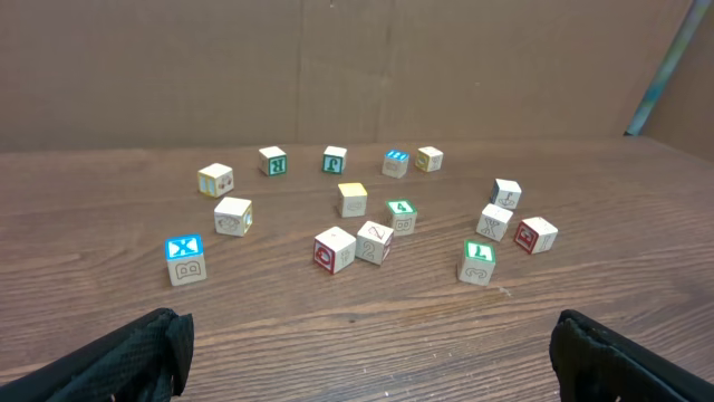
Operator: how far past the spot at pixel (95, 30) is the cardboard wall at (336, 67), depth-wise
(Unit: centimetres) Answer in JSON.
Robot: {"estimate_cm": 11.6}
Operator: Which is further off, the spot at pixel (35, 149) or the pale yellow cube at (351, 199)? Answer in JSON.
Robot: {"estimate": "spot at pixel (35, 149)"}
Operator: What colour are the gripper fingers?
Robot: Black
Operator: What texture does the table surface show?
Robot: Wood grain
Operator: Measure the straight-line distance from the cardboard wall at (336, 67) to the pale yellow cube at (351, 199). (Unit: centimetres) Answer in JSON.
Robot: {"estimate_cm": 26.9}
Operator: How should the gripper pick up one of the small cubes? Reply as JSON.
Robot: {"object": "small cube", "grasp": "close the jaws on two opposite side faces", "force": "gentle but firm", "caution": "avoid bumping neighbouring cubes"}
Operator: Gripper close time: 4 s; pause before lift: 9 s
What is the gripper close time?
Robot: The gripper close time is 4 s.
